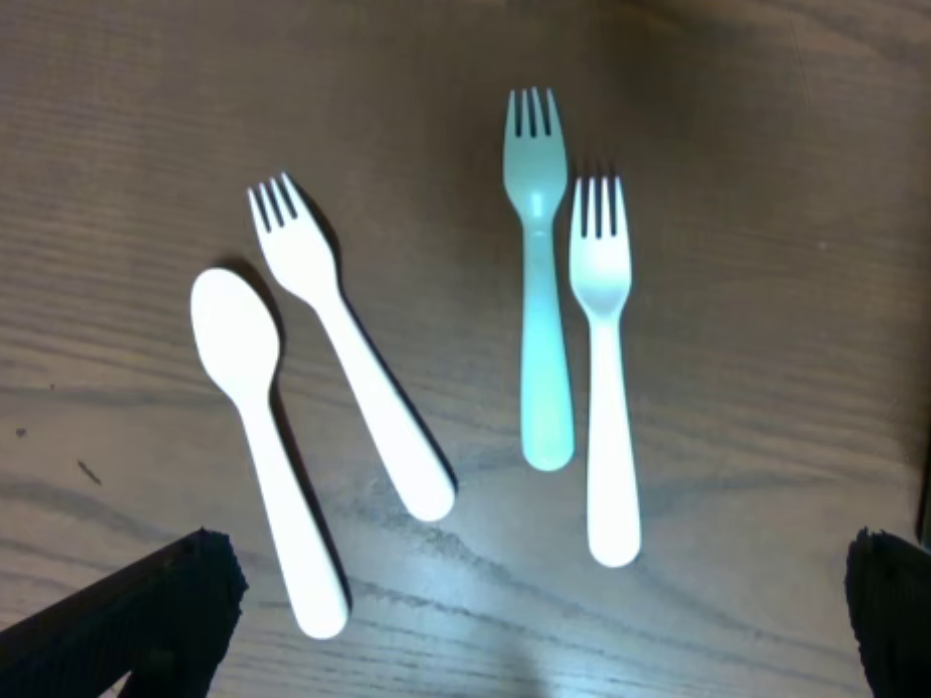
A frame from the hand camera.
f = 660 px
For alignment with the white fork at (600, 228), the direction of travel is right.
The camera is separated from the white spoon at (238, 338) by 27.1cm.
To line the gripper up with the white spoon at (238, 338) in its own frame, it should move 12.4cm to the left and 4.8cm down.
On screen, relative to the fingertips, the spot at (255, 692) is lower.
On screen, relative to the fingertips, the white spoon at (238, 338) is higher.
